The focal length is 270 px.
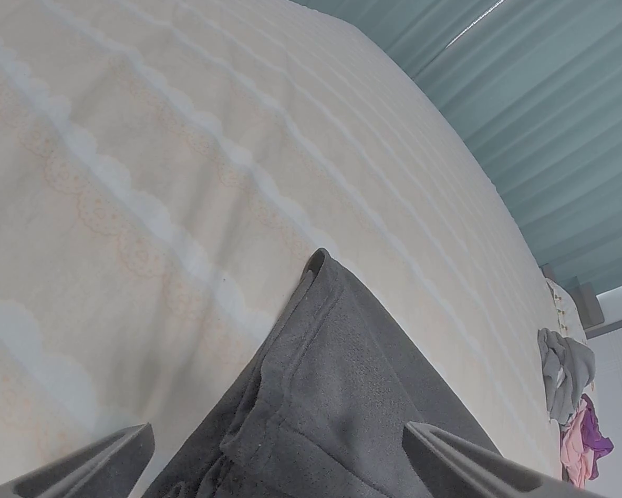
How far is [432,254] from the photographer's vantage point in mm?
285

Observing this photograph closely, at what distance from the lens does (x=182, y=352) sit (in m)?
0.10

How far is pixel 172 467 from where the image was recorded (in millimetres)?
70

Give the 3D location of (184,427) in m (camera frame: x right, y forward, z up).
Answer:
(-0.047, 0.081, -0.066)

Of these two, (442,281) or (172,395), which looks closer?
(172,395)

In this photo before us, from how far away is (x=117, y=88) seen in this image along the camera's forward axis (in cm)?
13.7

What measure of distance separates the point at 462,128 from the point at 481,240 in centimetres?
116.3

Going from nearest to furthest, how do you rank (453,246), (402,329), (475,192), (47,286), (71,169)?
(47,286)
(71,169)
(402,329)
(453,246)
(475,192)

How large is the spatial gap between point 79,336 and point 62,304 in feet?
0.05

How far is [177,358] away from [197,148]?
0.12 m

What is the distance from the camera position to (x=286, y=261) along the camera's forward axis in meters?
0.15

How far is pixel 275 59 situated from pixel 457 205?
0.36 meters

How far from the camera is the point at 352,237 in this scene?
0.665 ft

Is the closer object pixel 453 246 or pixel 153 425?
pixel 153 425

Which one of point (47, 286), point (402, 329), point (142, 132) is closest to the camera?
point (47, 286)

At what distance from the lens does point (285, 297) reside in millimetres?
140

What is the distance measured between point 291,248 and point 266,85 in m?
0.17

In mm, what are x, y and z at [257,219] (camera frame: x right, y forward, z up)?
(-30, 154, 17)

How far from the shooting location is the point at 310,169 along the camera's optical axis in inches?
8.33

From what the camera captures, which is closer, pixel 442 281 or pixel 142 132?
pixel 142 132

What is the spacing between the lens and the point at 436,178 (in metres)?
0.44

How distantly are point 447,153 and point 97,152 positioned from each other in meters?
0.70

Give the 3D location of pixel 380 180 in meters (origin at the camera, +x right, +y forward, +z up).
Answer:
(0.072, 0.283, 0.072)
